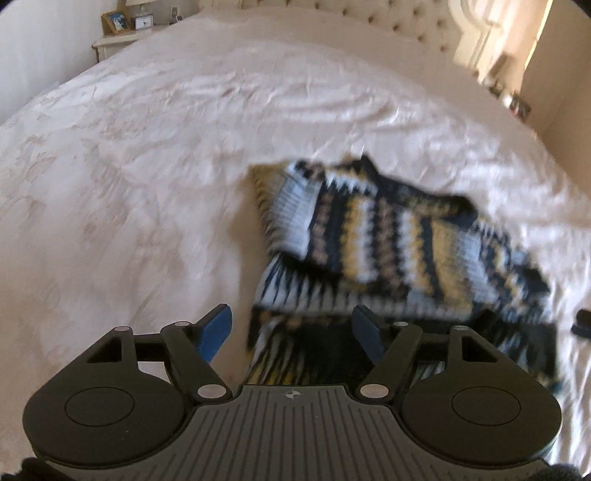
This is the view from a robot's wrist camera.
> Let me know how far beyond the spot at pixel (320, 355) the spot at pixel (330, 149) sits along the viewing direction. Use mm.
Approx. 164 mm.
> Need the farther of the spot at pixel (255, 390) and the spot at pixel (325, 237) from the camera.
The spot at pixel (325, 237).
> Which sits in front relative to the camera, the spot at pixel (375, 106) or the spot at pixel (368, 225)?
The spot at pixel (368, 225).
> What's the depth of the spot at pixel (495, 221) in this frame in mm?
Approx. 359 mm.
